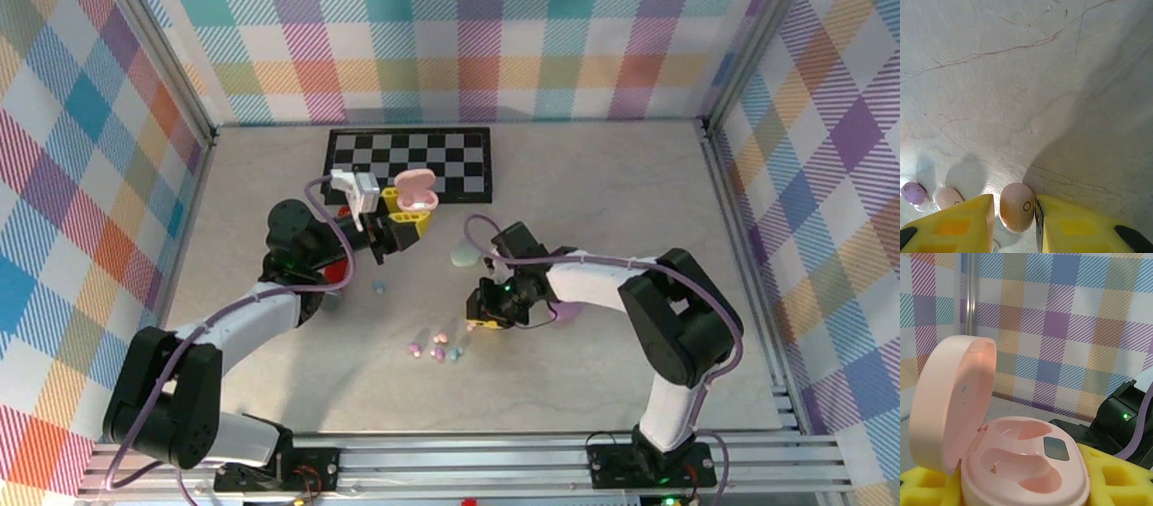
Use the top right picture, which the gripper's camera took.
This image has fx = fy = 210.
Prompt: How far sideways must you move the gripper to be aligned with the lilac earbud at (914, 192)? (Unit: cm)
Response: left by 8.1 centimeters

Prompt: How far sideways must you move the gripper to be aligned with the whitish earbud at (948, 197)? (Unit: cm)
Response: left by 4.3 centimeters

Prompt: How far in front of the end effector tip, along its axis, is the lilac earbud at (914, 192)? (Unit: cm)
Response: ~5.9 centimeters

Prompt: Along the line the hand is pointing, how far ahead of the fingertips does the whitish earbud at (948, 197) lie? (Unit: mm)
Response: ~33 millimeters

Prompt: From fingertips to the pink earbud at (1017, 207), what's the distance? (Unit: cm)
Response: ~0.7 centimeters

